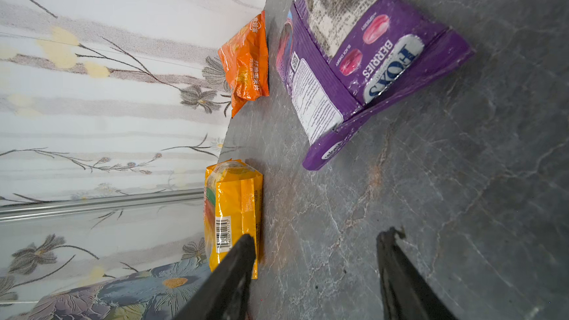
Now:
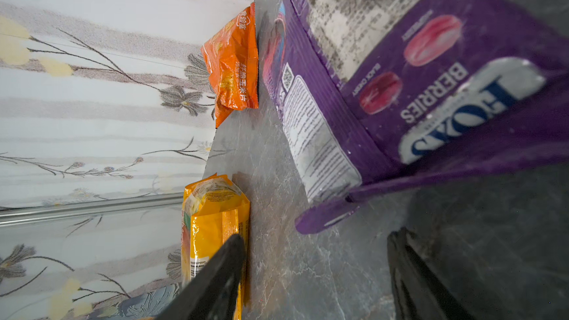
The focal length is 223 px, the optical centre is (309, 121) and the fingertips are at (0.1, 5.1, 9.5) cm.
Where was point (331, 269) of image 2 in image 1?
[327, 196]
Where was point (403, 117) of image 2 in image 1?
[364, 74]
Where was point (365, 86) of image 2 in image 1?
[342, 59]
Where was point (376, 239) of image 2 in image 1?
[355, 161]
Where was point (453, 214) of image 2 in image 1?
[395, 128]
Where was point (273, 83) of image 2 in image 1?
[284, 68]
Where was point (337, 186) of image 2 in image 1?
[329, 128]
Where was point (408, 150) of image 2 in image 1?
[368, 93]
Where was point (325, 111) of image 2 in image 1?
[320, 79]
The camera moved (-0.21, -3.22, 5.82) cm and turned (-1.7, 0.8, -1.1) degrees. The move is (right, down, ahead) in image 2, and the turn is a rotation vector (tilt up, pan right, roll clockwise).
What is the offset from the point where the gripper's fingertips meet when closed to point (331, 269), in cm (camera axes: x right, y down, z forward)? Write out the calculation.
Same point in image 1: (327, 196)
Lens distortion: small
With the camera's turn undone = (327, 196) rotated by (1.7, -0.8, 1.1) degrees = (322, 189)
Shift in y = 189 − 269 = -80 px
Pixels from centre = 189 − 121 = 68 px
Depth = (focal length × move down − pixels from centre × move ahead) / shift = (223 × (-3.22) − 68 × 5.82) / (-80) = (-718.06 − 395.76) / (-80) = -1113.82 / (-80) = 13.9 cm
Right of the camera ≈ 1.3 cm
Down from the camera ≈ 8.6 cm
Offset = (right, down, depth) − fingertips = (1.3, 8.6, 13.9) − (0.1, 5.1, 9.5) = (1.2, 3.5, 4.4) cm
Would the fingertips close on that exact spot? no
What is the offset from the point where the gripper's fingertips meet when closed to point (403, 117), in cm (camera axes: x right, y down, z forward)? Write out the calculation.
Same point in image 1: (364, 74)
Lens distortion: small, but non-square pixels can throw off triangulation
Depth by eye ≈ 7.8 cm
Right of the camera = (x − centre x) × depth / focal length = (403 − 309) × 7.8 / 223 = 3.3 cm
Down from the camera = (y − centre y) × depth / focal length = (117 − 121) × 7.8 / 223 = -0.1 cm
Offset = (right, down, depth) − fingertips = (3.3, -0.1, 7.8) − (0.1, 5.1, 9.5) = (3.2, -5.2, -1.7) cm
Would the fingertips close on that exact spot? no
